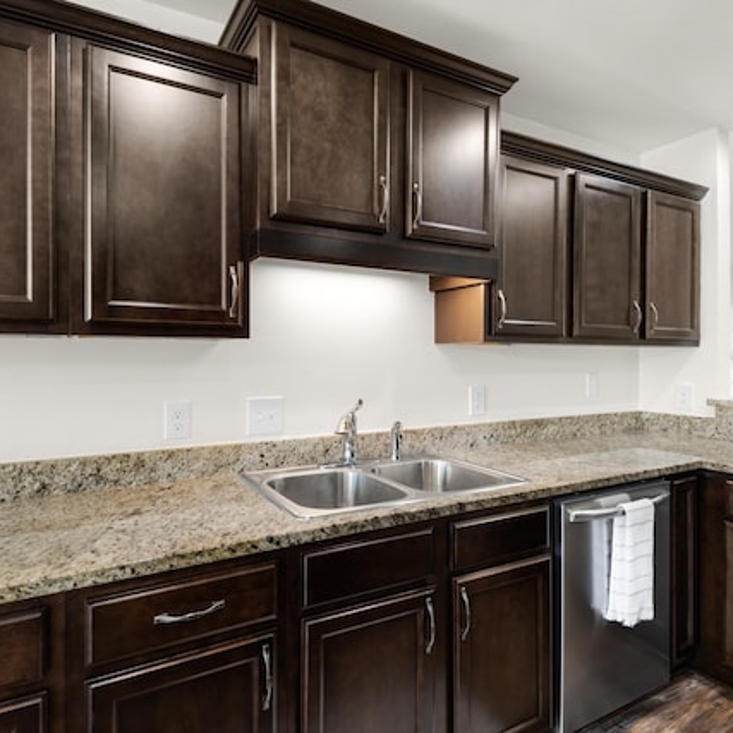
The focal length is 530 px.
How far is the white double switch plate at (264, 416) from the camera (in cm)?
197.9
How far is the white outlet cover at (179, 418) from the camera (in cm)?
182.7
